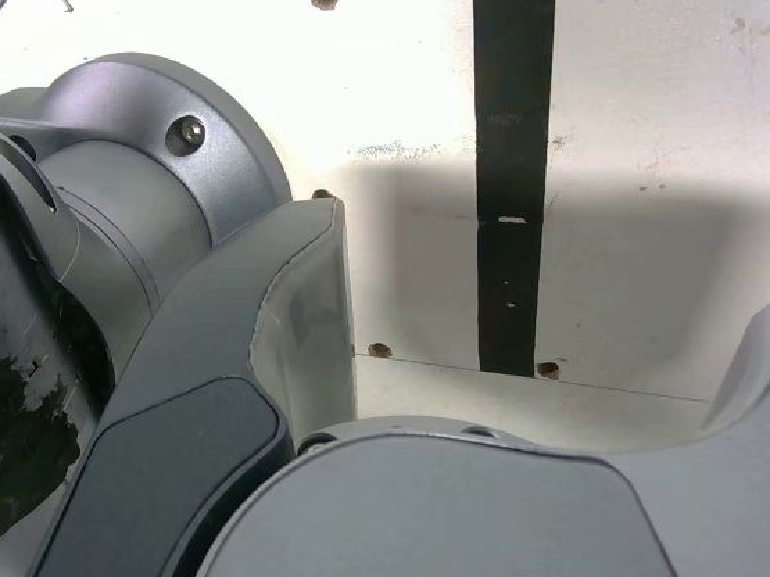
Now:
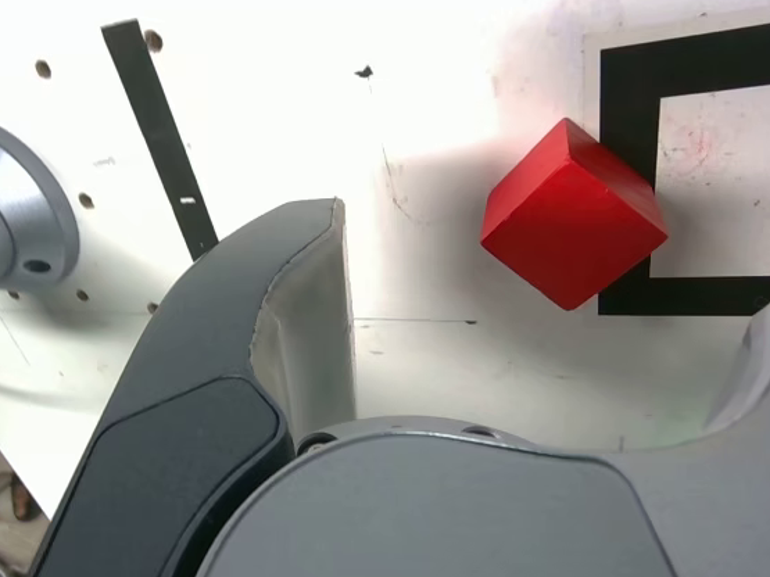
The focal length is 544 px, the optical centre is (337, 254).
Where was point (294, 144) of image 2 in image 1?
[768, 161]
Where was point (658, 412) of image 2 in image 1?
out of view
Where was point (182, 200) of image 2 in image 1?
[501, 219]
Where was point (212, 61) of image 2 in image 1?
[682, 9]
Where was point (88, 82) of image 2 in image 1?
[404, 22]
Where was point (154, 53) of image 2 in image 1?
out of view
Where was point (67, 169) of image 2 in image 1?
[307, 153]
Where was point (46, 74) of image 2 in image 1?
[328, 1]
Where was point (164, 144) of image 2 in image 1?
[509, 135]
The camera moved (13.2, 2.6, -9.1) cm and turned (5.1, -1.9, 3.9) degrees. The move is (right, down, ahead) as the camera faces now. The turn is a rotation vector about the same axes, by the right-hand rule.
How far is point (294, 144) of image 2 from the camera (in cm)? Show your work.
Same point in image 1: (768, 161)
Lens distortion: small
Corrected for the turn = (768, 161) rotated by (-5.1, 1.9, -3.9) degrees = (786, 178)
Parallax in x = 786 − 294 = 492 px
Pixels from centre = 786 − 337 = 449 px
Depth = (focal length × move right − pixels from centre × move ahead) / parallax = (544 × 13.2 − 449 × (-9.1)) / 492 = (7180.8 − (-4085.9)) / 492 = 11266.7 / 492 = 22.9 cm
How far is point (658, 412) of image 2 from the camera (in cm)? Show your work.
Same point in image 1: out of view, so can't triangulate
Depth ≈ 23.9 cm
